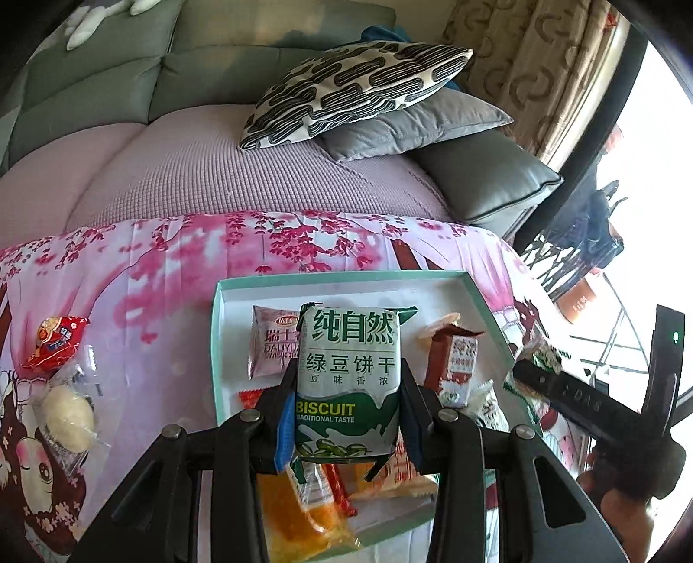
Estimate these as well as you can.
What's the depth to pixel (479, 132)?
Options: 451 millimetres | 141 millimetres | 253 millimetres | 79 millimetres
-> 451 millimetres
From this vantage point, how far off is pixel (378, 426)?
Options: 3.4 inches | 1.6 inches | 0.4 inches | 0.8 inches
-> 3.4 inches
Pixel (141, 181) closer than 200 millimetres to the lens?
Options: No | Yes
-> No
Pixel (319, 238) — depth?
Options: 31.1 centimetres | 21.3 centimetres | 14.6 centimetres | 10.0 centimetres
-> 31.1 centimetres
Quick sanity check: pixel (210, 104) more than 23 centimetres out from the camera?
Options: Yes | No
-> Yes
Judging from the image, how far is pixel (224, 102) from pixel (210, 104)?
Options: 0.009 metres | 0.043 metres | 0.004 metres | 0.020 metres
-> 0.043 metres
